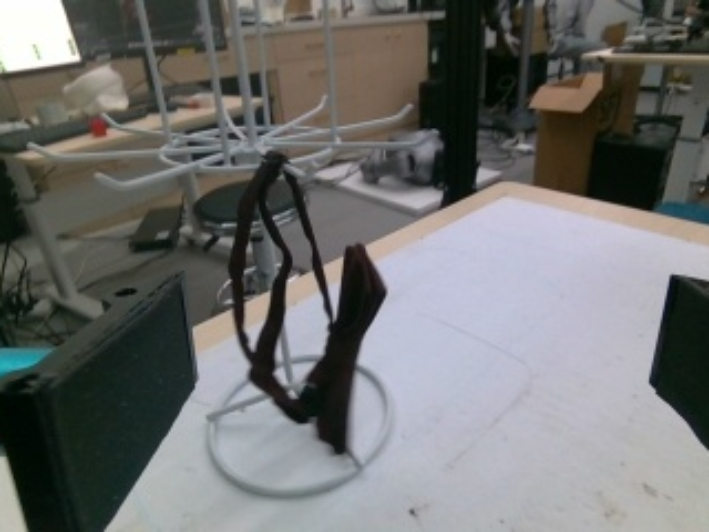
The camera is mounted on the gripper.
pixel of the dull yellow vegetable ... no dull yellow vegetable visible
farthest of the strap and point <386, 495> ... the strap
